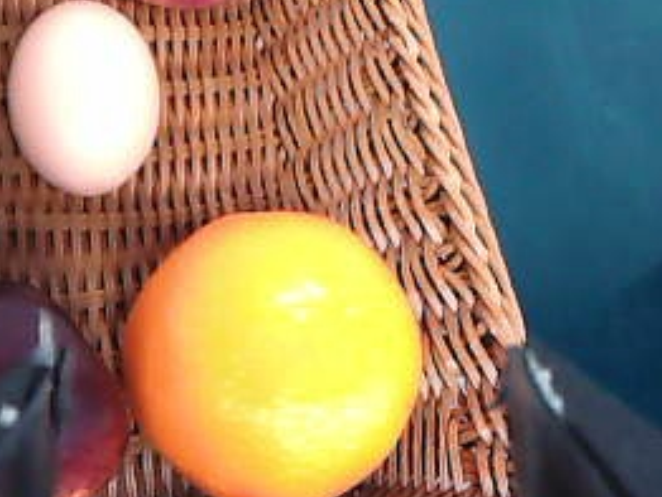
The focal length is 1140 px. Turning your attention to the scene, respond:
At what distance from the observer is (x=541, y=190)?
0.413 m

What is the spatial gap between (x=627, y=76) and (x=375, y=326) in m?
0.208

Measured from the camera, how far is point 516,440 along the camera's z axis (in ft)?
0.400

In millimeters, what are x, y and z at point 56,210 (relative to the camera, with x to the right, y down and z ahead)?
(-81, -11, 339)

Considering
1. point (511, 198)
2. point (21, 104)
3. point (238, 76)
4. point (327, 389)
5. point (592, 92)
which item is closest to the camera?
point (327, 389)

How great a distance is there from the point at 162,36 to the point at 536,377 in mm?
278

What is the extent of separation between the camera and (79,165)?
314 mm

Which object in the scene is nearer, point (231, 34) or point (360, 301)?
point (360, 301)

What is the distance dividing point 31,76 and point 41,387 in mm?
218

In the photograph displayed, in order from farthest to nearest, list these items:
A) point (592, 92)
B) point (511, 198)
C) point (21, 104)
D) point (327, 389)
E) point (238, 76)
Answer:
point (592, 92) → point (511, 198) → point (238, 76) → point (21, 104) → point (327, 389)

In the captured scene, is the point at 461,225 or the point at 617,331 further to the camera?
the point at 617,331

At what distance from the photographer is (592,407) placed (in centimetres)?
11.2

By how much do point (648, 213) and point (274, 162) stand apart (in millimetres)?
145

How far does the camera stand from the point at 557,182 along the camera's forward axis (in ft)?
1.366

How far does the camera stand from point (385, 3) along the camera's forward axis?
34.6cm

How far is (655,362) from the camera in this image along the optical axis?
0.402m

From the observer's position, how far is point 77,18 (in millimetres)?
321

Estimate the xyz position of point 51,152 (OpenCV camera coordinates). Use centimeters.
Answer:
(-7.7, -2.6, 31.4)

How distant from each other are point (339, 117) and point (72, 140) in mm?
86

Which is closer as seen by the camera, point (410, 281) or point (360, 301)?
point (360, 301)

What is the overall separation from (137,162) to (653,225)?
19.9cm

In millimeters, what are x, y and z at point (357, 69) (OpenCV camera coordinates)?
(8, -56, 353)

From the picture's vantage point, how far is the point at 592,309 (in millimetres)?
401
